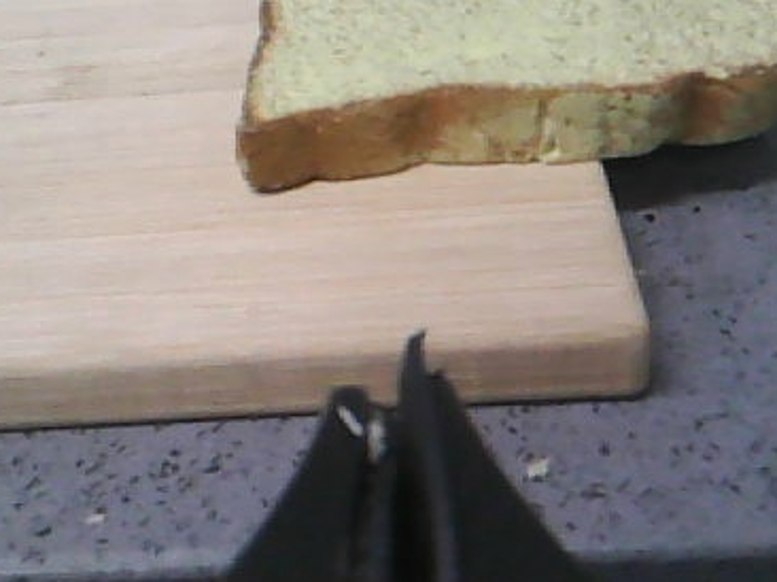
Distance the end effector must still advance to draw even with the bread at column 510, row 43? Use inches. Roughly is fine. 6 inches
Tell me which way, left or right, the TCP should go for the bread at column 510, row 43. right
